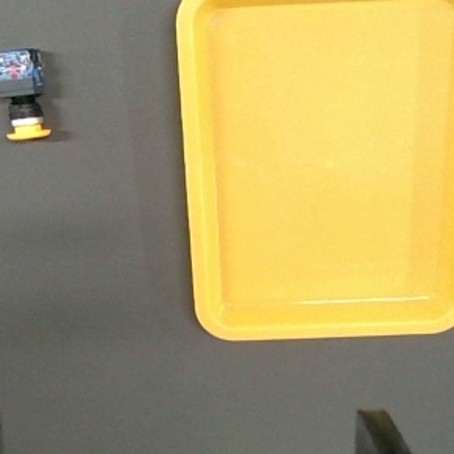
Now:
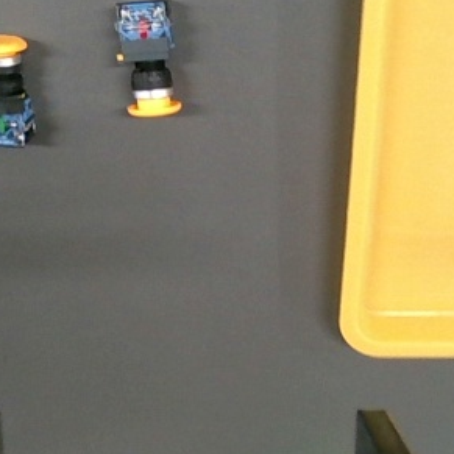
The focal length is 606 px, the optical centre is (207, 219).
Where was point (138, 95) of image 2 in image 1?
[14, 123]
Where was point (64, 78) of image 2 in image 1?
out of view
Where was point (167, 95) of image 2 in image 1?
[38, 123]
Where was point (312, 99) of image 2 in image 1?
[156, 123]
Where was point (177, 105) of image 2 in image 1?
[46, 130]
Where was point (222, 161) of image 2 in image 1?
[90, 177]
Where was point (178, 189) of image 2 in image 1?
[57, 202]
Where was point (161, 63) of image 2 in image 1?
[31, 97]
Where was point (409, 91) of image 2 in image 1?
[231, 114]
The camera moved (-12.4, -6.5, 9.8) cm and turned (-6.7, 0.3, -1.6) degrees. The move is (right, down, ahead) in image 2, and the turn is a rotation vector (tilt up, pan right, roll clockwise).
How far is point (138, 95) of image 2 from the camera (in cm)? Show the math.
Same point in image 1: (14, 123)
Lens distortion: small
Corrected for the turn = (14, 123) rotated by (6.7, -0.3, 1.6) degrees = (9, 43)
Parallax in x = 9 - 138 = -129 px
Pixels from centre = 9 - 207 = -198 px
Depth = (focal length * move right - pixels from centre * move ahead) / parallax = (606 * (-12.4) - (-198) * 9.8) / (-129) = (-7514.4 - (-1940.4)) / (-129) = -5574 / (-129) = 43.2 cm
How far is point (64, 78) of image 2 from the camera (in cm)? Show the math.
Same point in image 1: out of view, so can't triangulate
Estimated depth ≈ 45.1 cm
